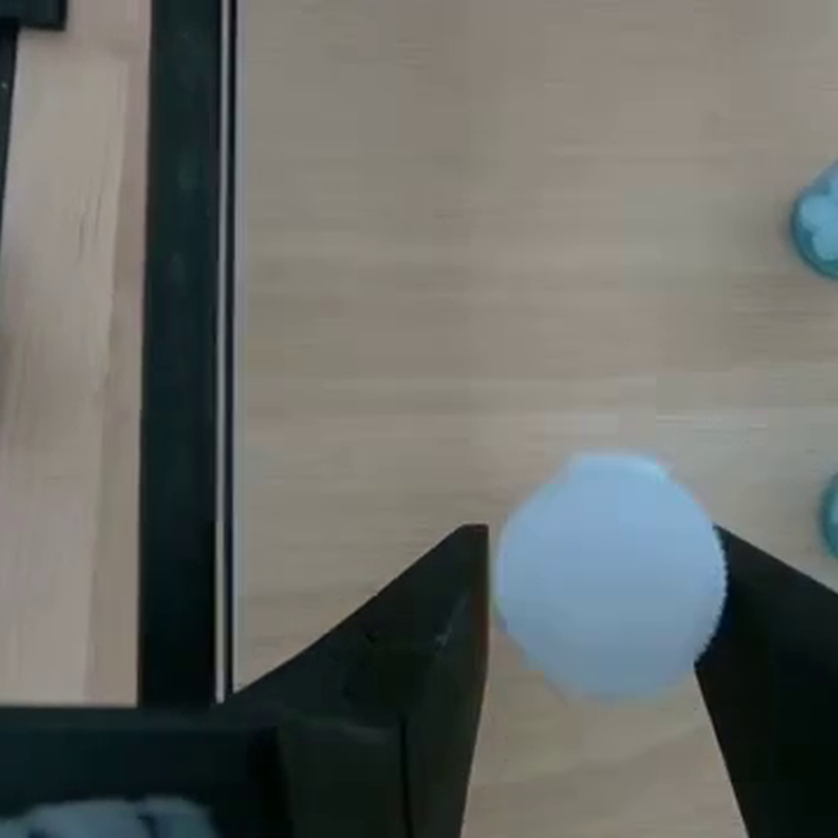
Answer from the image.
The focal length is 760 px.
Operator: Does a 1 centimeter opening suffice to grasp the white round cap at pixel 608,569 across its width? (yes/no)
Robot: no
